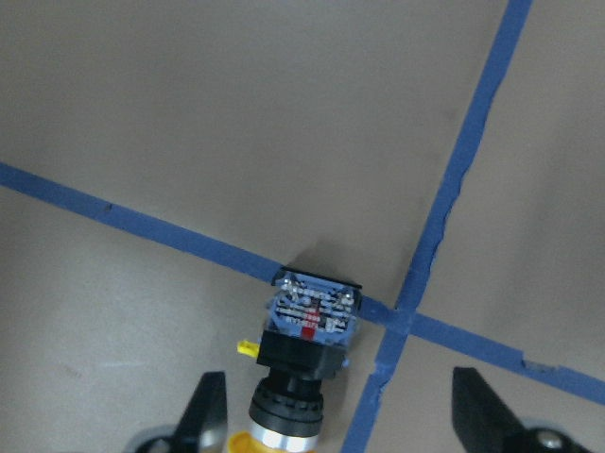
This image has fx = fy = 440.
### How far into the scene is the spot at pixel 162,371, counting from the camera?
196 mm

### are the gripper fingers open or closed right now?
They're open, with a wide gap between the two dark tips at the bottom of the frame.

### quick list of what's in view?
grey surface, crossing blue tape lines, black device with a silver band and yellow parts, two dark gripper tips

### how far between the point @ 310,321 and the spot at pixel 421,47
128 mm

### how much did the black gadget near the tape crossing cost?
Can't tell, the photo doesn't show a price.

### Under 340 mm from the camera, the point @ 310,321?
yes

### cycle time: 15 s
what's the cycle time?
15 s

